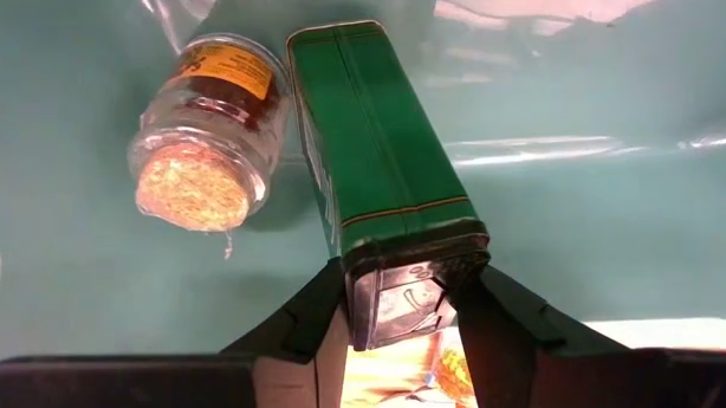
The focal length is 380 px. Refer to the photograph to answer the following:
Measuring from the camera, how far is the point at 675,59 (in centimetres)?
13.4

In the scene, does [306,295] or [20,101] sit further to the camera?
[20,101]

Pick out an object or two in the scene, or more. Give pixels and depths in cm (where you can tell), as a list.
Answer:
- green tin [378,143]: 9.2 cm
- glass jar [207,130]

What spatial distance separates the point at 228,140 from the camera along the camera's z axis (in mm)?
102

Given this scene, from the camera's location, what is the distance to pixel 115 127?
161 millimetres

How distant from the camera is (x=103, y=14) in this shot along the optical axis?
0.413ft

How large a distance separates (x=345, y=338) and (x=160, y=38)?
0.12 metres

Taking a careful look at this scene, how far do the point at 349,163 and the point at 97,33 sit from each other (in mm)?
109

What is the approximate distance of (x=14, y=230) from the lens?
7.56 inches

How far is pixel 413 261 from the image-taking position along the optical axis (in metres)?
0.08

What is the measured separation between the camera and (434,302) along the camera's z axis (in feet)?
0.30

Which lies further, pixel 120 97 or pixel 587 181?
pixel 587 181

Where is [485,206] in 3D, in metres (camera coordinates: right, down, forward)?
(0.057, 0.001, 0.178)

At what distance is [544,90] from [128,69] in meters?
0.15

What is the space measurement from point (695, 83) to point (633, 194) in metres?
0.06

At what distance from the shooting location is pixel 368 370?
39.3 cm

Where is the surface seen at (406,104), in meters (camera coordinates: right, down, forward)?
(0.011, -0.026, 0.099)

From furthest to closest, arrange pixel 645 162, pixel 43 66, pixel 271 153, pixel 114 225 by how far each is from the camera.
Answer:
pixel 114 225, pixel 645 162, pixel 43 66, pixel 271 153
